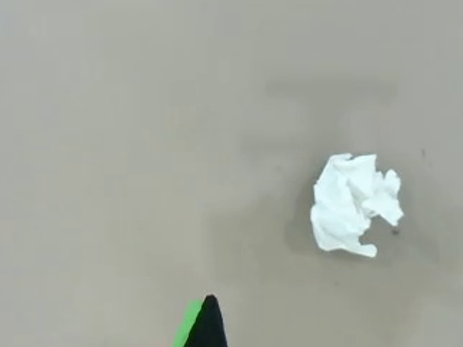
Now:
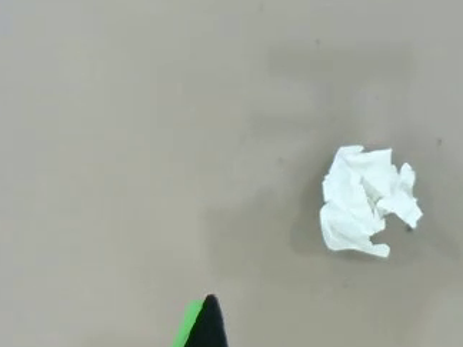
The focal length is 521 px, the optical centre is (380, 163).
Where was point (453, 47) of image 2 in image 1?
[437, 65]
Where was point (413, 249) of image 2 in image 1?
[397, 249]
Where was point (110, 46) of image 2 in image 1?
[120, 59]
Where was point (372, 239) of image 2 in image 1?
[360, 240]
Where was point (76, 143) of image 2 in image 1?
[86, 149]
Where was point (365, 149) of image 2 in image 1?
[352, 156]
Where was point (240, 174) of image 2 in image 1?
[240, 180]
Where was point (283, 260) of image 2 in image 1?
[278, 260]
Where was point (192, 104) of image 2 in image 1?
[196, 115]
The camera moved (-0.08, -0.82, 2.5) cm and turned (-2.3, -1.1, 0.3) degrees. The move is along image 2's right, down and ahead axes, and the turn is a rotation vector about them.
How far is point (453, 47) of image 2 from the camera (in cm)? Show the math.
Match in image 1: (437, 65)
Lens distortion: small
Without the rotation = (437, 65) rotated by (2.3, 1.1, -0.3) degrees = (447, 43)
Shift in x = 447 - 453 = -6 px, too small to triangulate
Depth: about 29.4 cm
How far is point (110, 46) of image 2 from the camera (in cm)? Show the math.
Match in image 1: (120, 59)
Lens distortion: too large to triangulate
Depth: about 27.2 cm
